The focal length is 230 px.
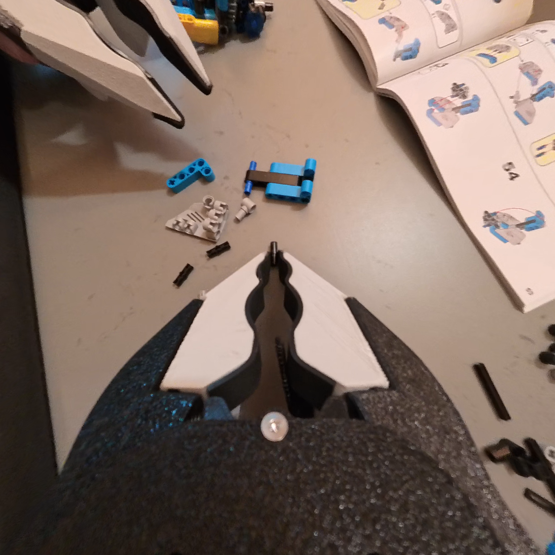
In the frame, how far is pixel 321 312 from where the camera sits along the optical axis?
0.289 ft

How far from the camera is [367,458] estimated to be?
47 mm

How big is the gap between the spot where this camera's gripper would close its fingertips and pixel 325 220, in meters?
0.042

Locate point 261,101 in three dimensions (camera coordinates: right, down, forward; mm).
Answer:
(-12, -137, 181)

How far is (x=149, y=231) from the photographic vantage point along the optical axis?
0.163m

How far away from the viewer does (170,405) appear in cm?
5.9

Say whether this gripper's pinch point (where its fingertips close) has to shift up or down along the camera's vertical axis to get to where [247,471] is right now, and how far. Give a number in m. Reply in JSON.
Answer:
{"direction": "down", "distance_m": 0.052}

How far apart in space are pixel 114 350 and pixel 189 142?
156 millimetres

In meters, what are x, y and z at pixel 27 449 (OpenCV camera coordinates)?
(-0.137, 0.094, 0.127)

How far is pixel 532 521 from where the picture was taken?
12.2 cm

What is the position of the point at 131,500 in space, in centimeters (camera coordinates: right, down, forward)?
(-2.6, 4.0, 4.1)

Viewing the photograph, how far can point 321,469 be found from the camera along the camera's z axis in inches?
1.77

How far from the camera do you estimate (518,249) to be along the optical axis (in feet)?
0.483

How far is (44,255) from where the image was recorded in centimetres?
16.2

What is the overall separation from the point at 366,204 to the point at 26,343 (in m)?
0.234

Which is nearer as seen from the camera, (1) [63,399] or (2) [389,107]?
(1) [63,399]

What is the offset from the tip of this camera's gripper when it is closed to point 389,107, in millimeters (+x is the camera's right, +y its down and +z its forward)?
(85, -112, 22)

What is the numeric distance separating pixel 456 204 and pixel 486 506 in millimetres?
163

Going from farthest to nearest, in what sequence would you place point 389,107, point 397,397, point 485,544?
point 389,107
point 397,397
point 485,544

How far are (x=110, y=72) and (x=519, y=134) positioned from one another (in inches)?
9.66

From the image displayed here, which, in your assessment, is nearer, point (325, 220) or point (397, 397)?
point (397, 397)

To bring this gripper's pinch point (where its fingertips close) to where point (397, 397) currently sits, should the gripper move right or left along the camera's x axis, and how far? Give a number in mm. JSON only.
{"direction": "right", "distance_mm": 32}

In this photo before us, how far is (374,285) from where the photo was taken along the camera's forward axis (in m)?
0.150

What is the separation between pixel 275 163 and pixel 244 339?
0.131 metres

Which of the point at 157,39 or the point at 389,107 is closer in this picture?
the point at 157,39

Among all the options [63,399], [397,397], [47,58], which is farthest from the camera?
[63,399]

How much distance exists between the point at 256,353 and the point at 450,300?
13.6 cm
